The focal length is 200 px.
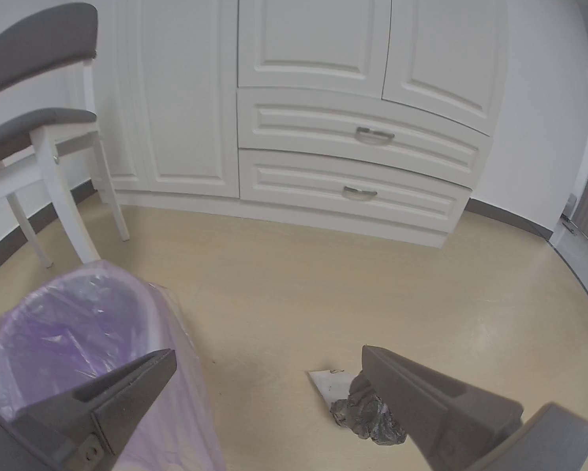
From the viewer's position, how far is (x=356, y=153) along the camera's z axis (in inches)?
22.81

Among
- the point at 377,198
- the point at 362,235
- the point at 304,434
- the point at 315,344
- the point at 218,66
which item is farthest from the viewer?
the point at 362,235

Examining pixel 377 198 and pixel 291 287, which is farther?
pixel 377 198

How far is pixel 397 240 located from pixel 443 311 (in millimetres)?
319

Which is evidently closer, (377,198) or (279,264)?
(279,264)

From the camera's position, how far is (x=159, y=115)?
1.795ft

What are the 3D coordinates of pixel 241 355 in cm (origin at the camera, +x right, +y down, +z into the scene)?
(-9.7, 23.2, 34.7)

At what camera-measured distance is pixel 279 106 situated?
52.6 cm

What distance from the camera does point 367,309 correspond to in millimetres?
476

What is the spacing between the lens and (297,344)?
0.385 metres

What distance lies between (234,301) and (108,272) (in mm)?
301

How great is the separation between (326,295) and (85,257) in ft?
1.688

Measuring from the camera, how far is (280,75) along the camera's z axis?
480mm

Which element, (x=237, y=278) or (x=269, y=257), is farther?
(x=269, y=257)

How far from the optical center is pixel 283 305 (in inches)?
18.21

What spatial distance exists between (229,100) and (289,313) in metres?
0.606

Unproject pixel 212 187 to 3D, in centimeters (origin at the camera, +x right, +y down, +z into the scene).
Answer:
(-29.2, -17.7, 70.0)

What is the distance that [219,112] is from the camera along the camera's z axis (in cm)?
54.4

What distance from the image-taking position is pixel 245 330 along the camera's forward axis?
0.394 meters

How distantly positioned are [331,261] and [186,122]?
641 mm

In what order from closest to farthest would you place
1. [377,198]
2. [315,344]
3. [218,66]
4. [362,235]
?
[315,344] < [218,66] < [377,198] < [362,235]

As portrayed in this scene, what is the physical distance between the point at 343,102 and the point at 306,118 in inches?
4.32

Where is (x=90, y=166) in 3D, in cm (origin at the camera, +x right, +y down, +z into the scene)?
(-94.2, -35.2, 65.4)
